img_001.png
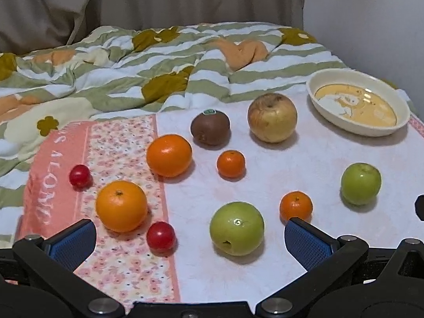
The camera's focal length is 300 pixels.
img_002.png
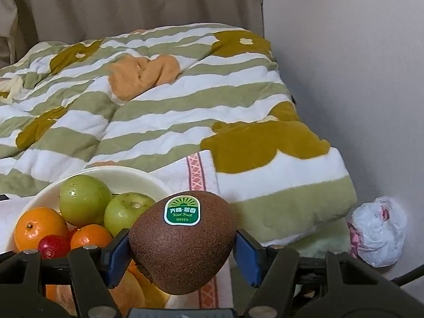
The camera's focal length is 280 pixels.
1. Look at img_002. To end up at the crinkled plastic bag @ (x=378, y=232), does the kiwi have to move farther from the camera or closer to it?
Farther
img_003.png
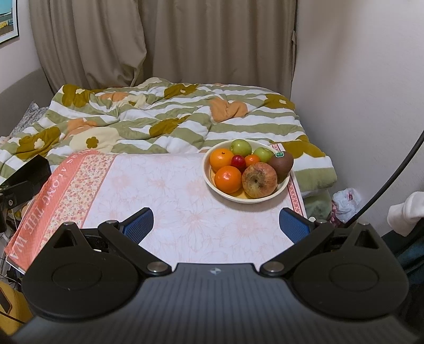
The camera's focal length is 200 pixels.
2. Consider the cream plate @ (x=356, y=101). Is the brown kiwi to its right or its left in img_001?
Left
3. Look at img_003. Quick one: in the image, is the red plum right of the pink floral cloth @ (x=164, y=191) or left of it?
Right
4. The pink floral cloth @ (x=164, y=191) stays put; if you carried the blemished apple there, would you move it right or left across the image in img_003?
Left
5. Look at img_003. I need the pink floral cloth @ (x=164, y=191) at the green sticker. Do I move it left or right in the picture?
Right
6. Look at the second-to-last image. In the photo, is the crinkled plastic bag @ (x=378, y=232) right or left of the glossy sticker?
Right
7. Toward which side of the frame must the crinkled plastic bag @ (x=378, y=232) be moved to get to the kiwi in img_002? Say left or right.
Left
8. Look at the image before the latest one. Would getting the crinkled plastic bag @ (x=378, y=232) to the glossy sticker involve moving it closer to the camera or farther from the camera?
Closer
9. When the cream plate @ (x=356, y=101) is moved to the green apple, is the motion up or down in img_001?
Down
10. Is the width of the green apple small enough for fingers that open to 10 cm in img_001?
Yep
